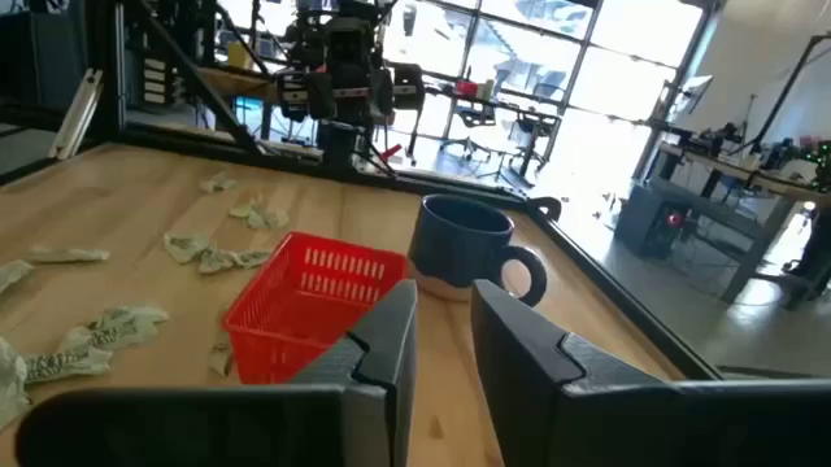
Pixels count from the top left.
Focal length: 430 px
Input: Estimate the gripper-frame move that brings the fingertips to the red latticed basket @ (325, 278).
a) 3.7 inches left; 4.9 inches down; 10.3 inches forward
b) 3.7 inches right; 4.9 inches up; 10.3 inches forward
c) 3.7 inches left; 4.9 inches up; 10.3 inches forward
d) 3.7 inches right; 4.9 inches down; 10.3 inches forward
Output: a
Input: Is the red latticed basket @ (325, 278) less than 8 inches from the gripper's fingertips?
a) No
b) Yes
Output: a
